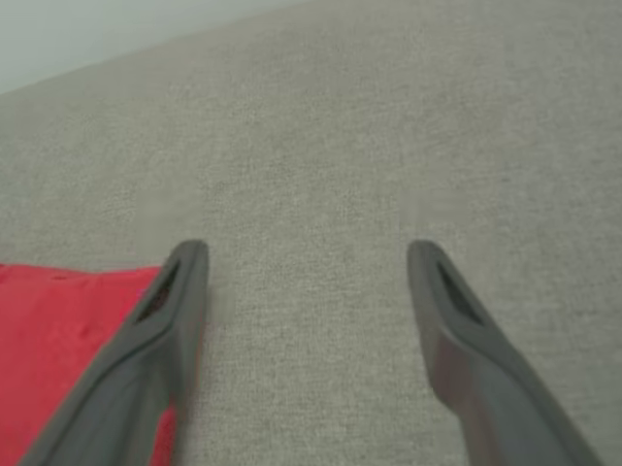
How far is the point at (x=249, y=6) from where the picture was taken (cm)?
62.7

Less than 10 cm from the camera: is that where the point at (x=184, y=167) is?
No.

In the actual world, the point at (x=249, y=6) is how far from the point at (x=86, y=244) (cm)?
44.8

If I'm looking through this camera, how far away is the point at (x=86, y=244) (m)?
0.293

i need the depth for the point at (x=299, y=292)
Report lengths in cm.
22.9

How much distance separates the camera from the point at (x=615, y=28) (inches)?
10.9

